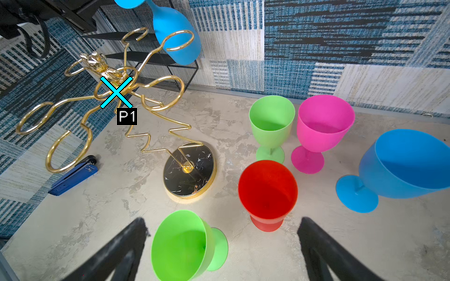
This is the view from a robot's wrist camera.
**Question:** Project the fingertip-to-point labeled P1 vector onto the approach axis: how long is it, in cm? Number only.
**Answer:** 16.9

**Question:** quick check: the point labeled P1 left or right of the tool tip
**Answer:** left

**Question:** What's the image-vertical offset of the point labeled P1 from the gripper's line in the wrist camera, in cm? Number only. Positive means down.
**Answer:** -4.1

